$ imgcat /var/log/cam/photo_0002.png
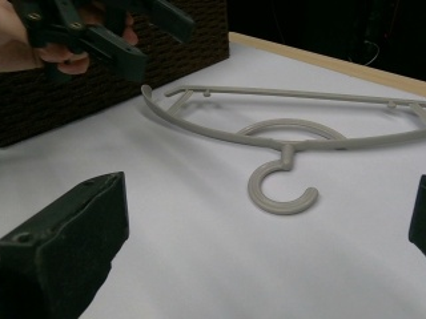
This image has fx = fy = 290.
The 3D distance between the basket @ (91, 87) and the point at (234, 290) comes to 32.6 centimeters.
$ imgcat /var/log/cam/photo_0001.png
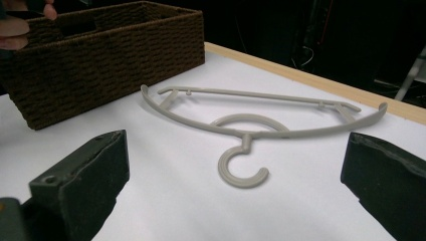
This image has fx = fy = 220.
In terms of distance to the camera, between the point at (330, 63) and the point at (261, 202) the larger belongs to the point at (330, 63).
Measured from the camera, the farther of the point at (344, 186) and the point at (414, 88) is the point at (414, 88).
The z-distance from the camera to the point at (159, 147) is 32.1 centimeters.
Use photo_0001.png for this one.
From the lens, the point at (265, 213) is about 23.2 centimeters away.
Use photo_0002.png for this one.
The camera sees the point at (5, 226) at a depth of 27.9 centimeters.
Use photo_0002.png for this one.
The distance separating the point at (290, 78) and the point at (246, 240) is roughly 29.4 centimeters.
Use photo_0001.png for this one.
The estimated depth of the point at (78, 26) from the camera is 56.5 centimeters.
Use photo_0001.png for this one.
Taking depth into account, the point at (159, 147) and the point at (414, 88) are 188.8 centimeters apart.
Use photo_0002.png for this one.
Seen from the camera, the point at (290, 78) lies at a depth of 43.6 centimeters.
